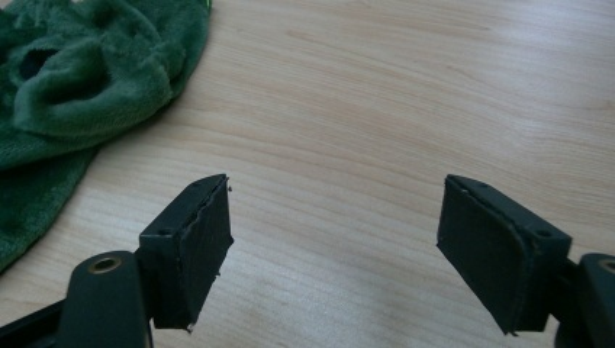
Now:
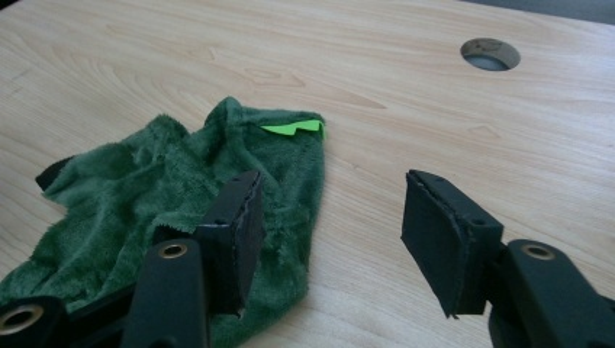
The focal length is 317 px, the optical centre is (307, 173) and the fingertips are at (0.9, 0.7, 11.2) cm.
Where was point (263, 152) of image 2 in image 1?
[144, 7]
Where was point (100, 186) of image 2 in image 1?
out of view
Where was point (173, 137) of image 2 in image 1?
[56, 1]
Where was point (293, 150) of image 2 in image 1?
[172, 4]
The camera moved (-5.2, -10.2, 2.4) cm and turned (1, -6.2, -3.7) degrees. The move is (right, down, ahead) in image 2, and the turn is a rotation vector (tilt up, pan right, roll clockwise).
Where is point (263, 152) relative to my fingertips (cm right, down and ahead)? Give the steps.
Same point in image 1: (144, 7)
Lens distortion: small
Without the rotation = (144, 7) rotated by (-1, 6.2, 3.7) degrees = (196, 13)
Parallax in y = 13 − 152 = -139 px
Pixels from centre = 13 − 173 = -160 px
Depth = (focal length × move down − pixels from centre × move ahead) ÷ parallax = (317 × (-10.2) − (-160) × 2.4) ÷ (-139) = (-3233.4 − (-384)) ÷ (-139) = -2849.4 ÷ (-139) = 20.5 cm
Right of the camera = (x − centre x) × depth ÷ focal length = (263 − 307) × 20.5 ÷ 317 = -2.8 cm
Down from the camera = (y − centre y) × depth ÷ focal length = (152 − 173) × 20.5 ÷ 317 = -1.4 cm
From the fingertips = (right, down, depth) − fingertips = (-2.8, -1.4, 20.5) − (0.9, 0.7, 11.2) = (-3.7, -2.1, 9.3) cm
Between the fingers? no
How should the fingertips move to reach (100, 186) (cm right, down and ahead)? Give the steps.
Same point in image 1: out of view, so can't triangulate
Depth ≈ 19.3 cm
Right of the camera = (x − centre x) × depth ÷ focal length = (100 − 307) × 19.3 ÷ 317 = -12.6 cm
Down from the camera = (y − centre y) × depth ÷ focal length = (186 − 173) × 19.3 ÷ 317 = 0.8 cm
From the fingertips = (right, down, depth) − fingertips = (-12.6, 0.8, 19.3) − (0.9, 0.7, 11.2) = (-13.5, 0.1, 8.1) cm
Between the fingers? no
